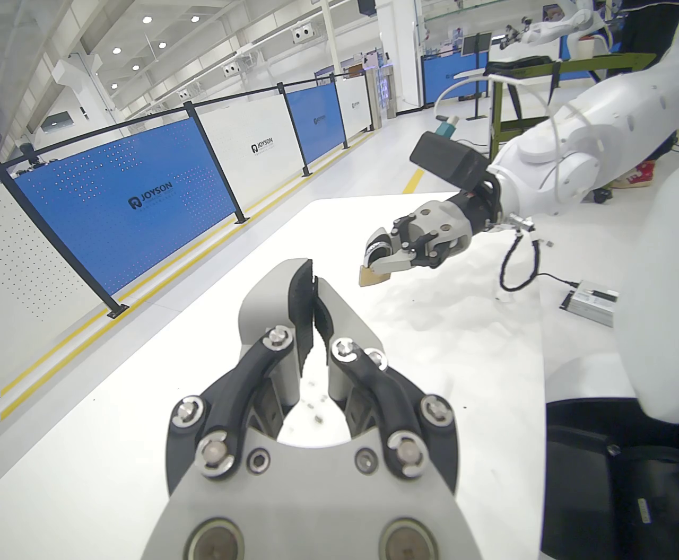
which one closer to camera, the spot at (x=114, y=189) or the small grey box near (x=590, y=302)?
The small grey box near (x=590, y=302)
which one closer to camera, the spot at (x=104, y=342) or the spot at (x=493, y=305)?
The spot at (x=493, y=305)
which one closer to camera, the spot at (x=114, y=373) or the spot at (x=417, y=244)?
The spot at (x=417, y=244)
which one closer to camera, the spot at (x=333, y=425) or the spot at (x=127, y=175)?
The spot at (x=333, y=425)
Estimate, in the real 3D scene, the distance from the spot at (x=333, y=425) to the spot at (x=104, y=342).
~190.8 cm
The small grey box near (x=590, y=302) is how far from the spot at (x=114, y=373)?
~145.8 cm
